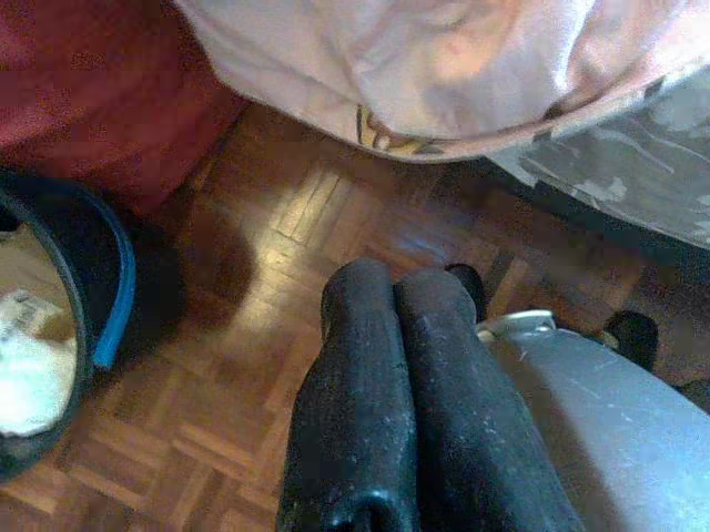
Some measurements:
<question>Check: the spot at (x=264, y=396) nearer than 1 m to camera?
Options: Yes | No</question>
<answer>Yes</answer>
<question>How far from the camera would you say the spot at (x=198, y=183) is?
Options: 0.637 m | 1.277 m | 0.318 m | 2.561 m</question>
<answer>0.637 m</answer>
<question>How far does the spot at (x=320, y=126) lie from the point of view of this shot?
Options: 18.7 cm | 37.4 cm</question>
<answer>37.4 cm</answer>
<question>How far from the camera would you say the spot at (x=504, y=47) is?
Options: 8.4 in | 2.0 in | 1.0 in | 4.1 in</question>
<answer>8.4 in</answer>
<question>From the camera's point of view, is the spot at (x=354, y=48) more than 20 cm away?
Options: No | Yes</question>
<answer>Yes</answer>
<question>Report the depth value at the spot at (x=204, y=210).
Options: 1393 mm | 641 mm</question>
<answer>641 mm</answer>
